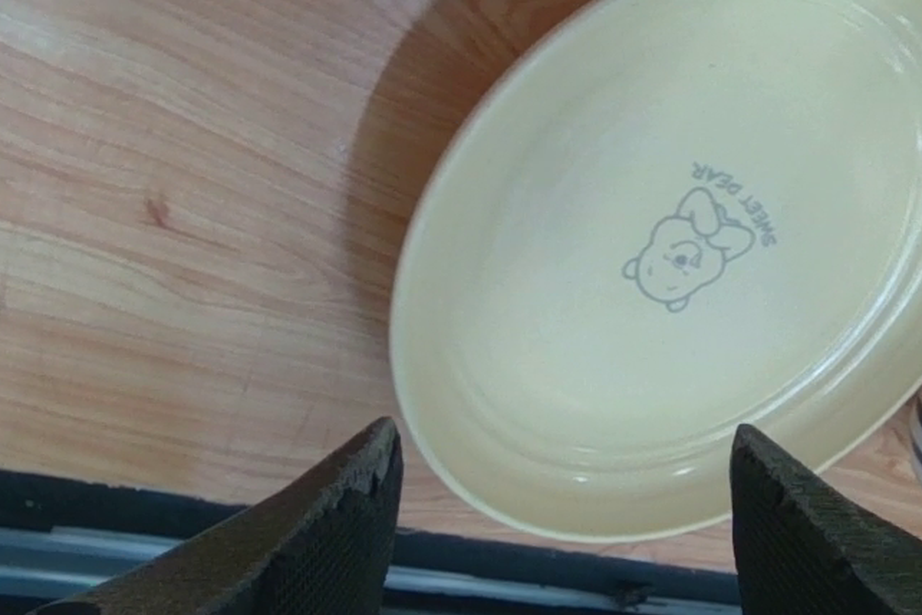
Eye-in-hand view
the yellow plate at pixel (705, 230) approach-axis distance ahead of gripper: 12.3 cm.
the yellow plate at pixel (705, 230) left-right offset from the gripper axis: Right: 4.1 cm.
